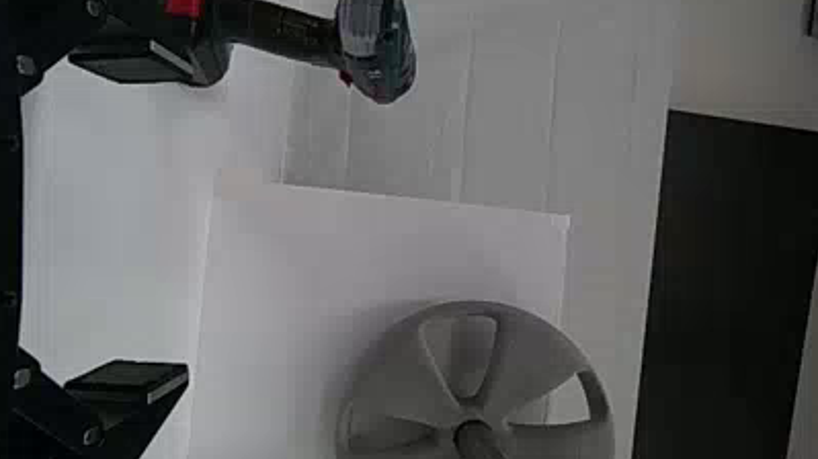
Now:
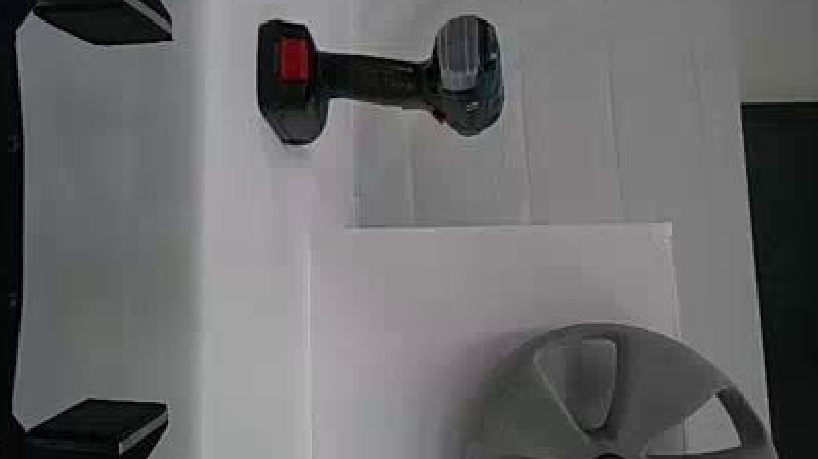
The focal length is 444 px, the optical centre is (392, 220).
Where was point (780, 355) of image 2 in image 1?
[657, 344]
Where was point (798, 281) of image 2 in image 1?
[684, 281]
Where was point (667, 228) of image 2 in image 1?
[566, 220]
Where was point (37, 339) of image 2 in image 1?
out of view
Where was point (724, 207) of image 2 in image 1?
[635, 207]
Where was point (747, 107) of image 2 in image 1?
[674, 113]
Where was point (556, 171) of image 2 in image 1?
[490, 151]
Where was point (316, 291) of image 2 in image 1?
[215, 241]
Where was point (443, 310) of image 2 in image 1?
[342, 274]
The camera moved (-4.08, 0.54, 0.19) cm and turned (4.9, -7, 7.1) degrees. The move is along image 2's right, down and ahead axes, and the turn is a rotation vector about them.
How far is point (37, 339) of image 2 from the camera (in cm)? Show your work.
Match in image 1: out of view, so can't triangulate
Estimated depth: about 19.3 cm
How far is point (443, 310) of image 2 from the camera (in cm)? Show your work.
Match in image 1: (342, 274)
Lens distortion: small
Without the rotation = (342, 274) rotated by (-4.9, 7, -7.1) degrees = (405, 315)
Disparity in x = 405 - 443 = -38 px
Pixels from centre = 405 - 392 = 13 px
Depth = (focal length * move right - pixels from centre * move ahead) / disparity = (444 * (-4.08) - 13 * 0.19) / (-38) = (-1811.52 - 2.47) / (-38) = -1813.99 / (-38) = 47.7 cm
